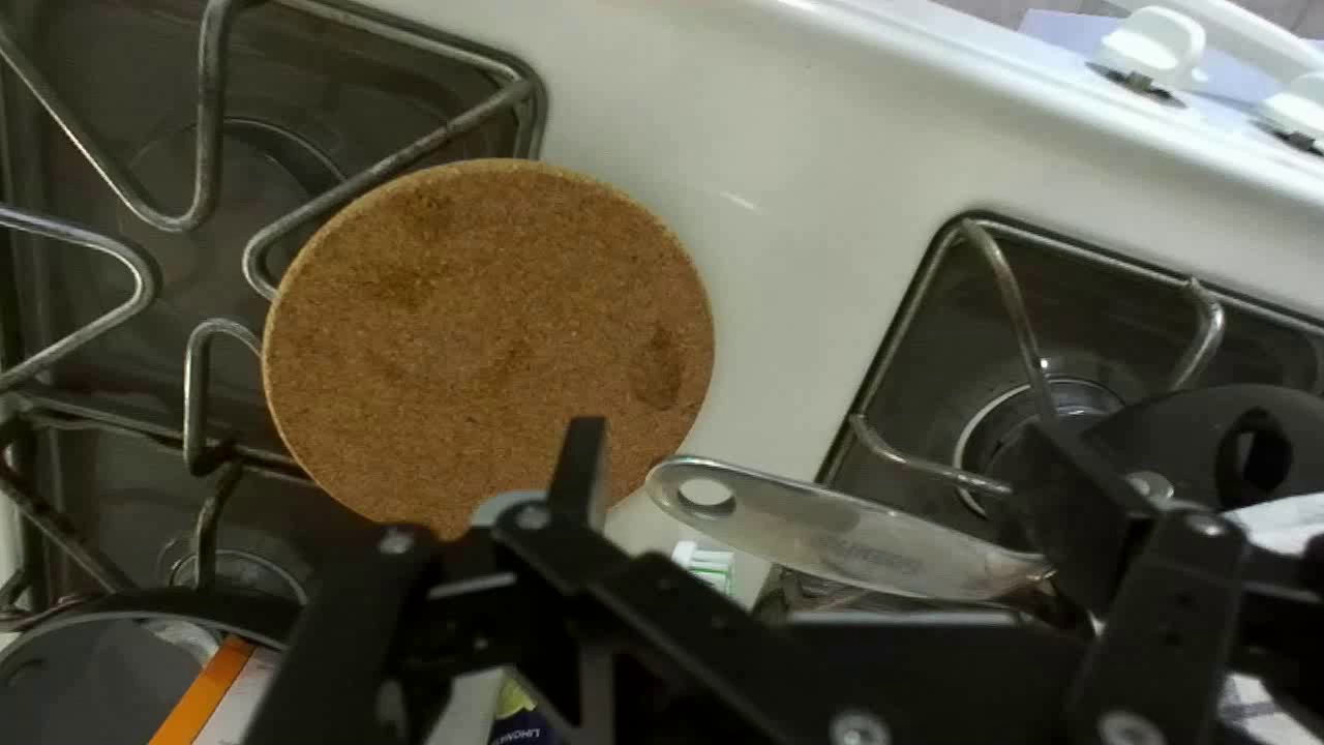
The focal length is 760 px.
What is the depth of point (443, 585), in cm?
10.7
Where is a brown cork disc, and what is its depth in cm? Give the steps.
Position in the image: (485, 340)
Opposite edges: (263, 389), (705, 294)
Size in pixels = sqrt((705 - 263)**2 + (389 - 294)**2) = 452 px
Actual size ~ 17.9 cm
Depth = focal length * actual size / size in pixels = 760 * 17.9 / 452 = 30.1 cm
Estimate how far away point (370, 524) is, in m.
0.393
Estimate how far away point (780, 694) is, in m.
0.073
